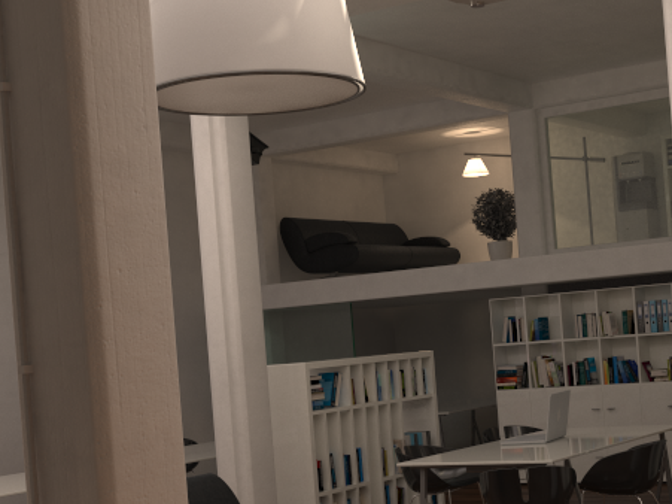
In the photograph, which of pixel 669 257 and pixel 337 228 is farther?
pixel 337 228

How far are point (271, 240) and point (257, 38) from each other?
12.8 meters

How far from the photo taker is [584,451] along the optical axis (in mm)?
11480

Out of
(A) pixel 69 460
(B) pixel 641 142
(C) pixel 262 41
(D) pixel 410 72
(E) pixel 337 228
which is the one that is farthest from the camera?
(E) pixel 337 228

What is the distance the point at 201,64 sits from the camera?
7774mm

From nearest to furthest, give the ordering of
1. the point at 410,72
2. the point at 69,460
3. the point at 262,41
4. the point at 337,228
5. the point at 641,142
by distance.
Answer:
the point at 69,460
the point at 262,41
the point at 410,72
the point at 641,142
the point at 337,228

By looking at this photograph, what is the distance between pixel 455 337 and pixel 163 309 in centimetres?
1848

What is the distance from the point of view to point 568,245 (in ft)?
57.4

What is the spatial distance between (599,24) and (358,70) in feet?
22.8

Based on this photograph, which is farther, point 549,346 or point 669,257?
point 549,346

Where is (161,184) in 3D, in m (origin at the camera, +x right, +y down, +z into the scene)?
(-0.60, -0.23, 4.73)

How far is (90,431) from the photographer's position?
14.4 feet

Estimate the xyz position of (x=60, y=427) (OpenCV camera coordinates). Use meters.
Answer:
(-0.91, 0.58, 4.48)

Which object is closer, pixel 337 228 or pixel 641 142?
pixel 641 142

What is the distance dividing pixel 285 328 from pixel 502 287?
3875mm

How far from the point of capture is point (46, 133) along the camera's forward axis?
14.9ft

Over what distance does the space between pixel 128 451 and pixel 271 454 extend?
26.8ft

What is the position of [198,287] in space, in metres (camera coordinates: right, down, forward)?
(-1.98, 0.52, 19.63)

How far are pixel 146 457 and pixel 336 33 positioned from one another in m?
4.09

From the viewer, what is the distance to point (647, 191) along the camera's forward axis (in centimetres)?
1685

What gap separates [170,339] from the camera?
4674 millimetres

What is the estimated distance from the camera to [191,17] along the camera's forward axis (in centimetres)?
787

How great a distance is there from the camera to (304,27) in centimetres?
787
